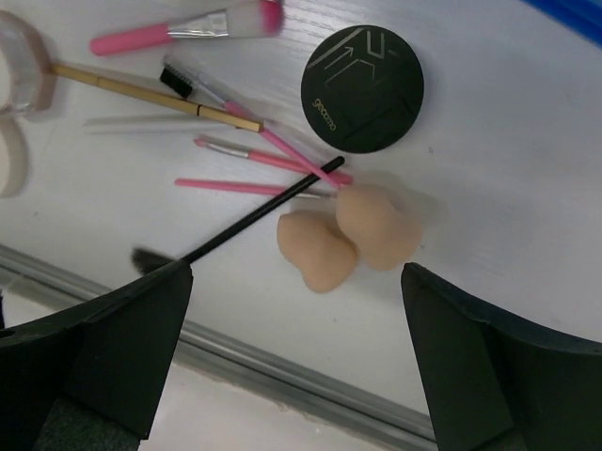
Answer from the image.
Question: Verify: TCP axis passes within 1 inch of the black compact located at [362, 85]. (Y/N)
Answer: N

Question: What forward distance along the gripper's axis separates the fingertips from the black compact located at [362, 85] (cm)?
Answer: 9.0 centimeters

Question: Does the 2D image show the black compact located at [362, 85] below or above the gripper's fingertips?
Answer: above

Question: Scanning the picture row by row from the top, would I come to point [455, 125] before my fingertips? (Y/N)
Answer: Y

